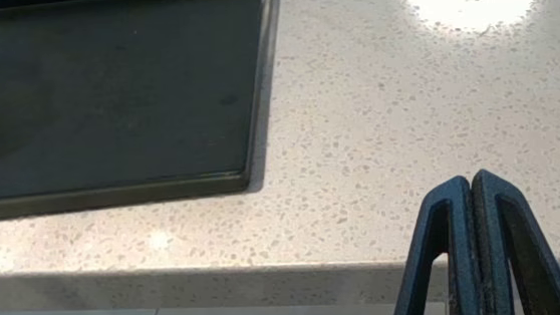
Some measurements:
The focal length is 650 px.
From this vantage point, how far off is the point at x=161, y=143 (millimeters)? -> 407 millimetres
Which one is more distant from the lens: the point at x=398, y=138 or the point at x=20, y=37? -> the point at x=20, y=37
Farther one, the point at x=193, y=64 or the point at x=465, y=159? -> the point at x=193, y=64
